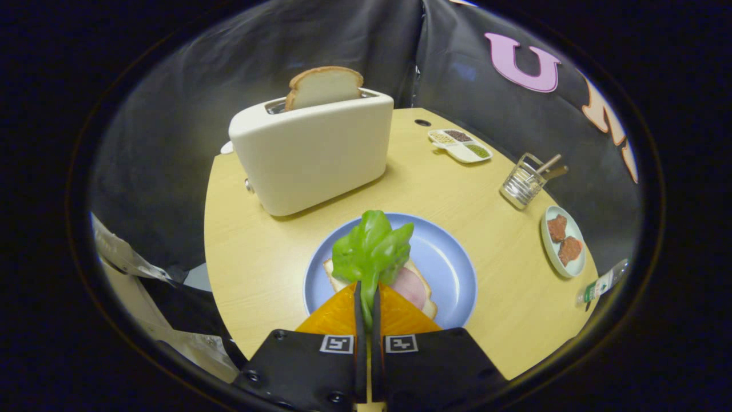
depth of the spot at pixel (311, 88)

0.151 meters

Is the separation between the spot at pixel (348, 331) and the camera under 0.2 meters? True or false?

true

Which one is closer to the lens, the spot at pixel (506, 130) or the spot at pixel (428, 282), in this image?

the spot at pixel (428, 282)

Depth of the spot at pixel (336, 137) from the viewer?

0.201 meters

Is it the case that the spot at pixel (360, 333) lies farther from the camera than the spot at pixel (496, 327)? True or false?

false

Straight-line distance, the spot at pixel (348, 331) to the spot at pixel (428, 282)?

0.159 meters

